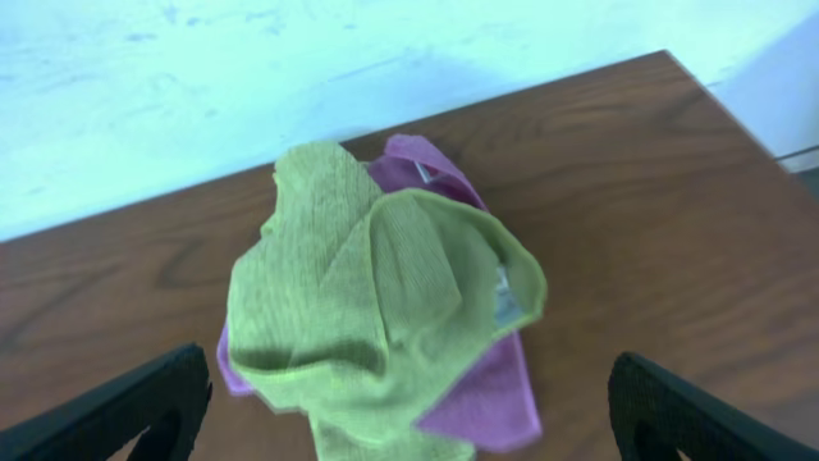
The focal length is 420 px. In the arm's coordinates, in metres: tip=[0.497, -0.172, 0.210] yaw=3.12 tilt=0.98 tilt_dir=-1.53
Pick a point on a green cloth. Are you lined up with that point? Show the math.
Green cloth: at (365, 320)
Where the gripper would land if it went straight down: (437, 446)
Gap right in the image ≈ -0.036 m
Gap up in the image ≈ 0.060 m
Image right, in the arm's axes = (cos(yaw), sin(yaw)) = (cos(3.12), sin(3.12)) = (-1.000, 0.022)
Image up, in the arm's axes = (-sin(yaw), cos(yaw)) = (-0.022, -1.000)
Move = gap right × image right + gap up × image up = -0.036 × (-1.000, 0.022) + 0.060 × (-0.022, -1.000) = (0.035, -0.061) m
New position = tip + move = (0.497, -0.172) + (0.035, -0.061) = (0.532, -0.233) m
Length of the move = √(0.035² + (-0.061)²) = 0.070 m
Lined up (within 0.02 m)? 0.070 ≥ 0.02, so no
